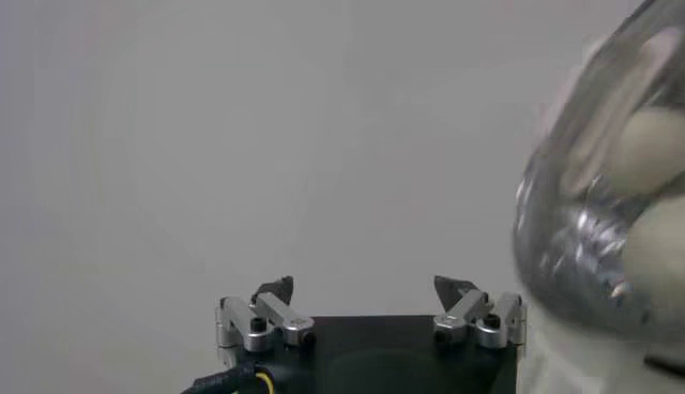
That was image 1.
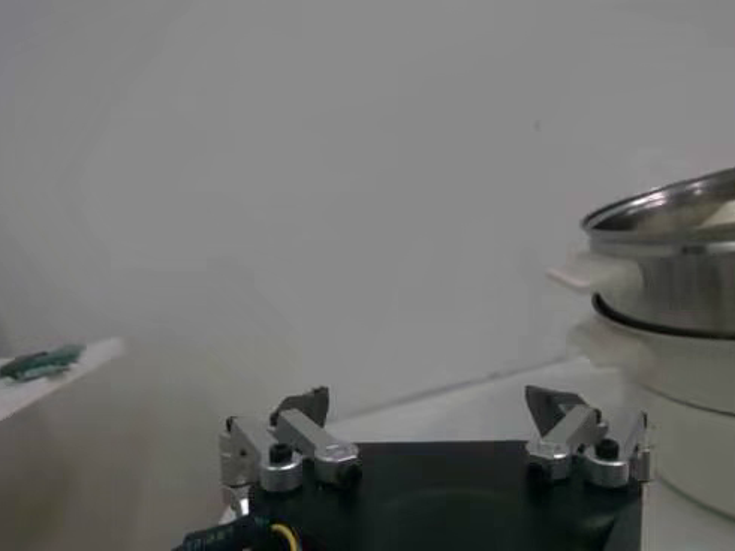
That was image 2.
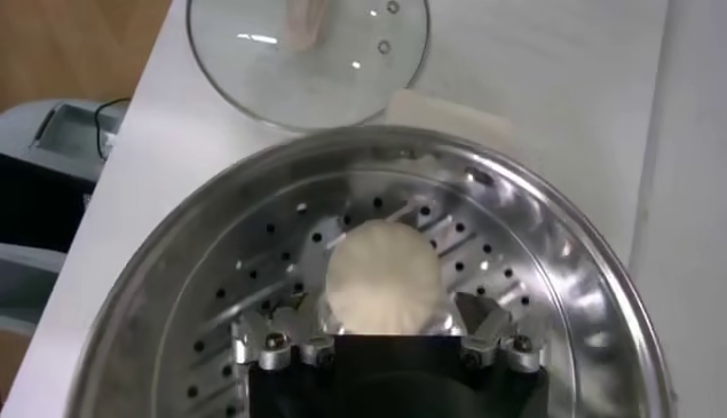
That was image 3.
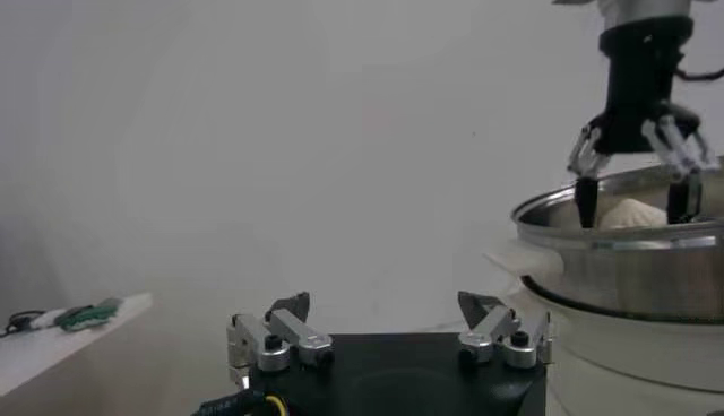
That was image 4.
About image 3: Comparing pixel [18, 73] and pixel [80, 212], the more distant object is pixel [18, 73].
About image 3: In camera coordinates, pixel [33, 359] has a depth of 15 inches.
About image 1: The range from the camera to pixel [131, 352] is 20 inches.
